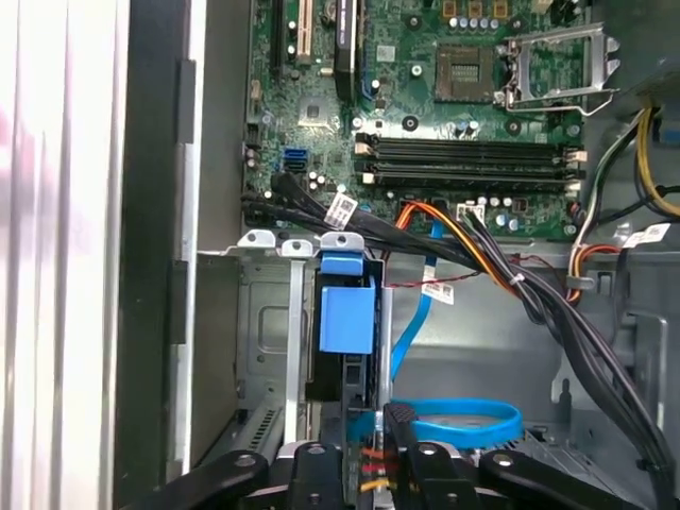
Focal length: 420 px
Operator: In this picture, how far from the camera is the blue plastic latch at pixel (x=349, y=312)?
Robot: 7in
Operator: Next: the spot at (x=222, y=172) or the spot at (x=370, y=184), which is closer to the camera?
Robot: The spot at (x=222, y=172)
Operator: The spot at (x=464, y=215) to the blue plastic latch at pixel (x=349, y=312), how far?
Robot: 6in
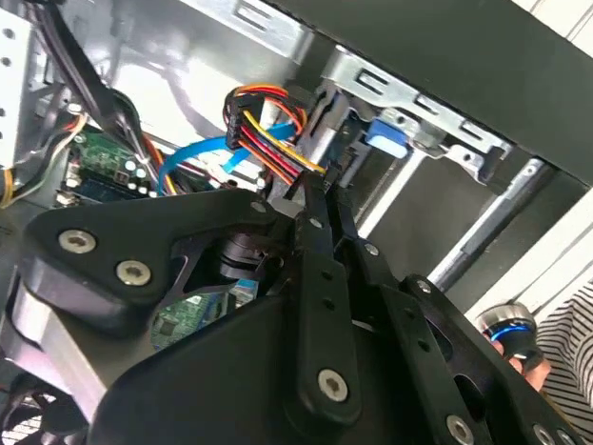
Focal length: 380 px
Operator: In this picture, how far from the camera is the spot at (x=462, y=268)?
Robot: 7in
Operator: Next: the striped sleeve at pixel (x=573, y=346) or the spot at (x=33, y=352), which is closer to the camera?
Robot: The spot at (x=33, y=352)
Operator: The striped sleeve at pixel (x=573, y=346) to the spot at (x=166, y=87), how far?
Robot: 32in
